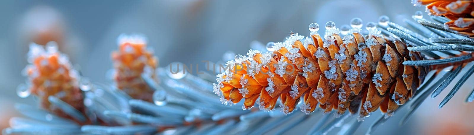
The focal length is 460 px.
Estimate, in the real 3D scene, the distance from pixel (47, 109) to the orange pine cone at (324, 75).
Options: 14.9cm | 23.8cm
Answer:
14.9cm
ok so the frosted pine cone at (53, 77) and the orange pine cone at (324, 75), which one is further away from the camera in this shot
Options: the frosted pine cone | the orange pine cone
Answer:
the frosted pine cone
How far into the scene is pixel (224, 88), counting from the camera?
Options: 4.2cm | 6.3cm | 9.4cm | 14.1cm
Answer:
14.1cm
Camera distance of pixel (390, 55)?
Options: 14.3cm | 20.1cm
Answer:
14.3cm
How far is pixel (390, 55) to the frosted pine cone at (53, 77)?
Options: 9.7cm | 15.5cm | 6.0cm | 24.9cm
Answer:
15.5cm
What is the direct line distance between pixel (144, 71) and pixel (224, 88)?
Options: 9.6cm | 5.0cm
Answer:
9.6cm
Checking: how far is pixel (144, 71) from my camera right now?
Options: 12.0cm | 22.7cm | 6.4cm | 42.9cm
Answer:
22.7cm
